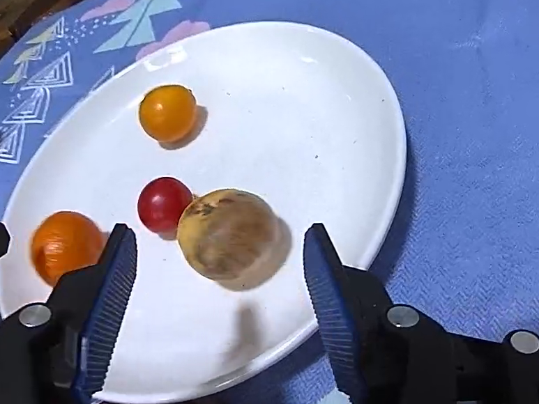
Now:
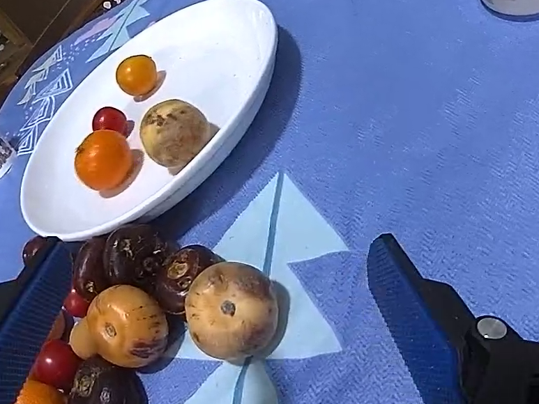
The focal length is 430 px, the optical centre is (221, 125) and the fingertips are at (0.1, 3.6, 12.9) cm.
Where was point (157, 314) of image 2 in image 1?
out of view
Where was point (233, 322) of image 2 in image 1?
out of view
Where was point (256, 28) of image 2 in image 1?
[354, 89]
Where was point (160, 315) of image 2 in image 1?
out of view
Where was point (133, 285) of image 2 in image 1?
out of view
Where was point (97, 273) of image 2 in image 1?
out of view
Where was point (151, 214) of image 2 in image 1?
[201, 393]
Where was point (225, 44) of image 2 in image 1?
[297, 94]
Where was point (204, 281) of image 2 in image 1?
out of view
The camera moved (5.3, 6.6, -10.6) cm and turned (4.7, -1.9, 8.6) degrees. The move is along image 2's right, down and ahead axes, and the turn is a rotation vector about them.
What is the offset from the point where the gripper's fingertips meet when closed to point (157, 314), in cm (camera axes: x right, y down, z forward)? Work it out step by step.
In image 1: out of view, so can't triangulate
Depth by eye ≈ 19.9 cm
Right of the camera ≈ -3.2 cm
Down from the camera ≈ 9.5 cm
From the fingertips = (right, down, depth) - fingertips = (-3.2, 9.5, 19.9) - (0.1, 3.6, 12.9) = (-3.3, 5.9, 7.0) cm
Would closing now pinch that exact spot? no
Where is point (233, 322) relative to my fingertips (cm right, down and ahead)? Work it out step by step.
In image 1: out of view, so can't triangulate
Depth by eye ≈ 16.9 cm
Right of the camera ≈ 0.5 cm
Down from the camera ≈ 8.3 cm
From the fingertips = (right, down, depth) - fingertips = (0.5, 8.3, 16.9) - (0.1, 3.6, 12.9) = (0.4, 4.7, 4.0) cm
Would closing now pinch that exact spot? no
